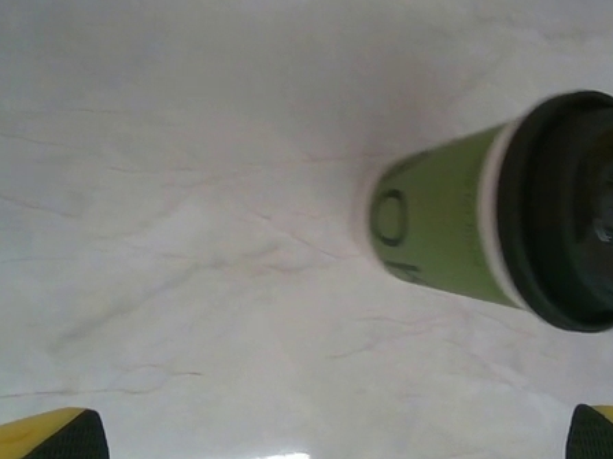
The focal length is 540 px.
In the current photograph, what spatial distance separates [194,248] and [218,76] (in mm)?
78

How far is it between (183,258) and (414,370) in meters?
0.145

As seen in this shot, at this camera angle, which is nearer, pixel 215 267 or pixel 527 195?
pixel 527 195

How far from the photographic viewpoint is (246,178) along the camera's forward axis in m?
0.248

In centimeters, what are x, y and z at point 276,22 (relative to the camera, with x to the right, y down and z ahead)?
(-1.4, -9.9, 25.8)

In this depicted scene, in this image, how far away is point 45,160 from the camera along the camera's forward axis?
207 millimetres

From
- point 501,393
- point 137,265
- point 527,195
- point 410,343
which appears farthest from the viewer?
point 501,393

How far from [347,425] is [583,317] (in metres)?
0.136

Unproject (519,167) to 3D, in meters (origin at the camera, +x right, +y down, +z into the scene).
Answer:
(0.071, -0.021, 0.177)

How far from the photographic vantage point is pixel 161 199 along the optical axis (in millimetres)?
228

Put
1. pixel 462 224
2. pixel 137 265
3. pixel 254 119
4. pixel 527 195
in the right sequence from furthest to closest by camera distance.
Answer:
1. pixel 254 119
2. pixel 137 265
3. pixel 462 224
4. pixel 527 195

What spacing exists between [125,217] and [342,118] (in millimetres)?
118

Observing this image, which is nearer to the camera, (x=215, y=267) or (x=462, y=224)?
(x=462, y=224)

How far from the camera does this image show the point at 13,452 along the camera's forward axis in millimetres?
74

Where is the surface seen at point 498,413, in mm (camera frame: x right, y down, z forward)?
(120, 115, 329)

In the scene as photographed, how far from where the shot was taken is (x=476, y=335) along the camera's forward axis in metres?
0.320

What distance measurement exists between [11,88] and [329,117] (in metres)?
0.139

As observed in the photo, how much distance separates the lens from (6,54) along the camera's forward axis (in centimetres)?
20.1

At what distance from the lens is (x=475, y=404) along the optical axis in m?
0.318

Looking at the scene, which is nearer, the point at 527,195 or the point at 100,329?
the point at 527,195

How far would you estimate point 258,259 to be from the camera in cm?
25.0

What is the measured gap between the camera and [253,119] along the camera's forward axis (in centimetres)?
25.0
